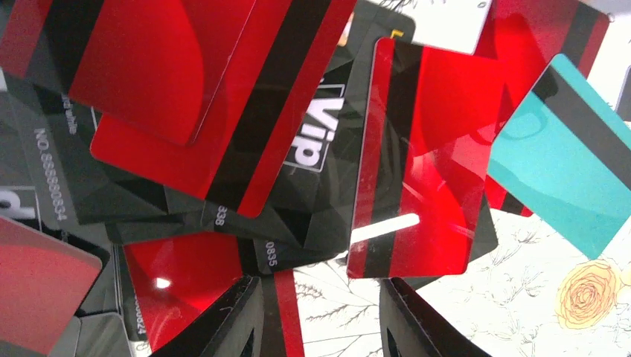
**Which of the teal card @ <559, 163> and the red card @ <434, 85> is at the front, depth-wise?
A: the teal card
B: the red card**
B

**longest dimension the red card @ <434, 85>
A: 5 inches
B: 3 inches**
B

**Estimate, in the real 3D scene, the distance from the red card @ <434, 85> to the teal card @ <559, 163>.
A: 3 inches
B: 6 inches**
A

